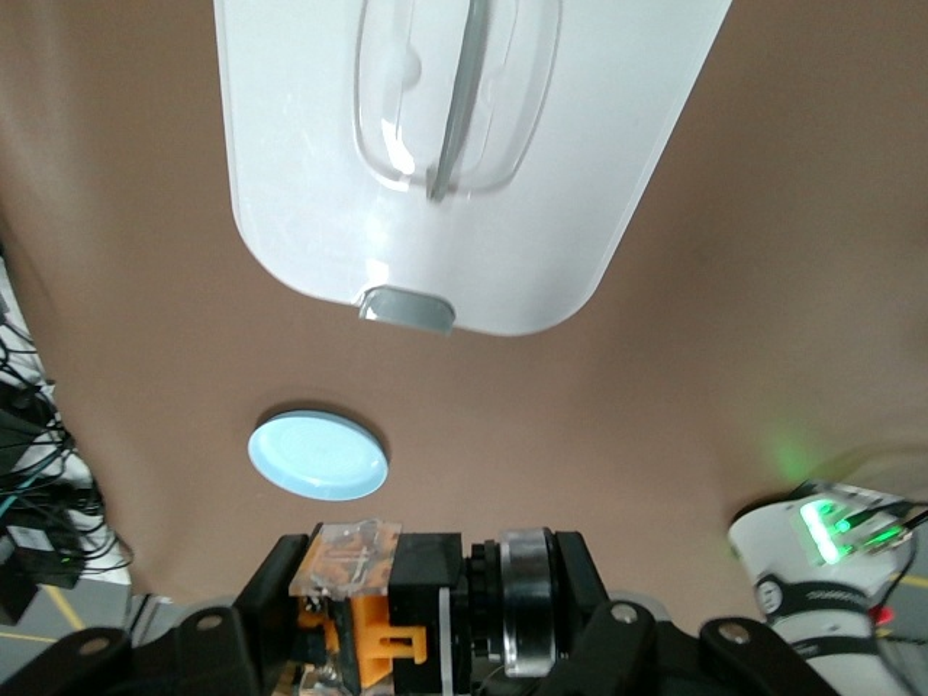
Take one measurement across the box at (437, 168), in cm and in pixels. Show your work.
Actual span: about 24.6 cm
Endpoints: (228, 168), (654, 168)
Span in pixels = 654 - 228 = 426 px
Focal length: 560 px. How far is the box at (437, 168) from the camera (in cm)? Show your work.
Depth = focal length * actual span / span in pixels = 560 * 24.6 / 426 = 32.3 cm
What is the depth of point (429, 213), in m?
0.34
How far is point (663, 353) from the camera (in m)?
0.61
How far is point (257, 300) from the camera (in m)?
0.59
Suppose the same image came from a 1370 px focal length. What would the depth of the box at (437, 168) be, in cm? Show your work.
Depth = focal length * actual span / span in pixels = 1370 * 24.6 / 426 = 79.1 cm
